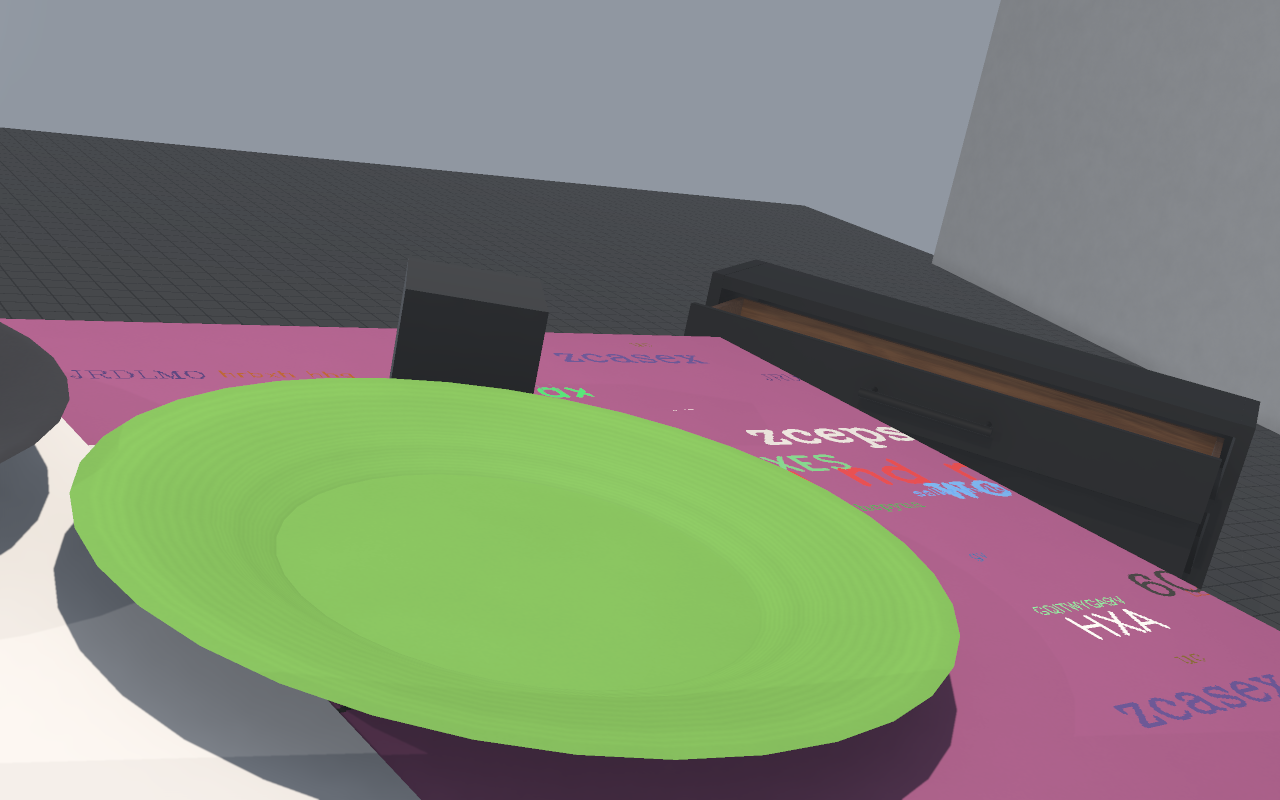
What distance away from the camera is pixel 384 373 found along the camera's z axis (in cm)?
41.0

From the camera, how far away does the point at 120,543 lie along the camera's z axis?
245 mm

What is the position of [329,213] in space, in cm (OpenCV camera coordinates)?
(-89.0, -53.5, 420.2)

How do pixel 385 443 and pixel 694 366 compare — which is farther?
pixel 694 366

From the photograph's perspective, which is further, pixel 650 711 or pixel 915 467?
pixel 915 467

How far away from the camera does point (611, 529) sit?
321mm

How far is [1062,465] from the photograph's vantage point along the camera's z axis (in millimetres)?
1652

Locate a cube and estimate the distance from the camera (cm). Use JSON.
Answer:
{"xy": [469, 327], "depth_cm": 36.4}

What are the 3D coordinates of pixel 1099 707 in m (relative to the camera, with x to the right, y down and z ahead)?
(0.092, 0.062, 0.294)

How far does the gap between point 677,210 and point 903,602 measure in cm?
528.7

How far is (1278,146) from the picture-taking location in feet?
13.201

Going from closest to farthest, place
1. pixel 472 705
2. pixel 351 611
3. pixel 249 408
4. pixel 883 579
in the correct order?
1. pixel 472 705
2. pixel 351 611
3. pixel 883 579
4. pixel 249 408

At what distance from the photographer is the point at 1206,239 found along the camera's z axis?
4.245 m

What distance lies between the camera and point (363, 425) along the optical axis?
333mm

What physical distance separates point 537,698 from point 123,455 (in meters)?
0.104

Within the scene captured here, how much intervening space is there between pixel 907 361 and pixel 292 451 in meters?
1.622

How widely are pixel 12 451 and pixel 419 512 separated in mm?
83

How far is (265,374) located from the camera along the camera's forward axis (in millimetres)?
388
